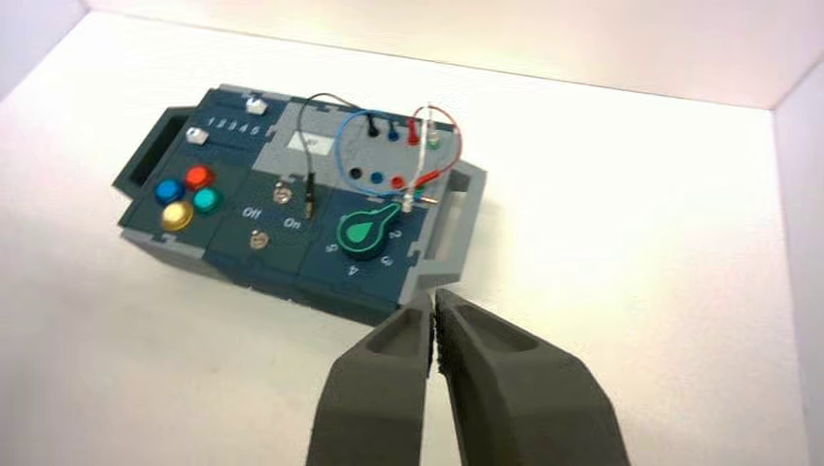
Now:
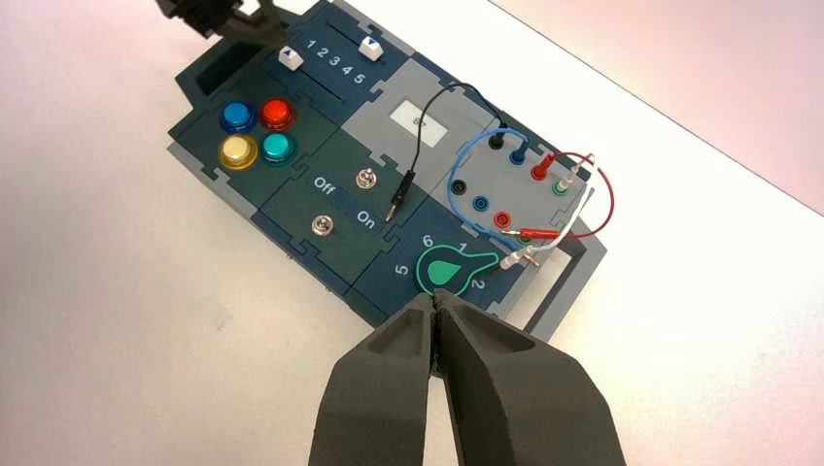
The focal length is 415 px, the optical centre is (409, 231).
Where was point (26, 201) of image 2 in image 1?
[17, 337]
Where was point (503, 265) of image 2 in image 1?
[404, 209]
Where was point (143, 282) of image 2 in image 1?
[136, 361]
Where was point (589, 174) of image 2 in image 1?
[450, 125]
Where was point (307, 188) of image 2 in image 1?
[239, 220]
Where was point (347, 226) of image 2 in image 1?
[279, 234]
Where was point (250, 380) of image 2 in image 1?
[251, 402]
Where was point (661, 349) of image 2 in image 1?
[581, 239]
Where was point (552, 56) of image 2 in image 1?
[409, 67]
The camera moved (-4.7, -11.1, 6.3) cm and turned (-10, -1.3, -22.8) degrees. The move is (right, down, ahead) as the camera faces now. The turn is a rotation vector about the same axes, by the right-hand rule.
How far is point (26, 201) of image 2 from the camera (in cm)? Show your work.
Same point in image 1: (17, 337)
Lens distortion: small
With the camera's turn undone = (17, 337) rotated by (10, 1.3, 22.8) degrees = (37, 109)
Parallax in y = 109 − 201 = -92 px
Pixels from centre = 109 − 231 = -122 px
Depth = (focal length × move down − pixels from centre × move ahead) / parallax = (415 × (-11.1) − (-122) × 6.3) / (-92) = (-4606.5 − (-768.6)) / (-92) = -3837.9 / (-92) = 41.7 cm
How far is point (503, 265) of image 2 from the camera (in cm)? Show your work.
Same point in image 1: (404, 209)
Lens distortion: small
With the camera's turn undone = (404, 209) rotated by (10, 1.3, 22.8) degrees = (437, 139)
Parallax in y = 139 − 265 = -126 px
Pixels from centre = 139 − 231 = -92 px
Depth = (focal length × move down − pixels from centre × move ahead) / parallax = (415 × (-11.1) − (-92) × 6.3) / (-126) = (-4606.5 − (-579.6)) / (-126) = -4026.9 / (-126) = 32.0 cm
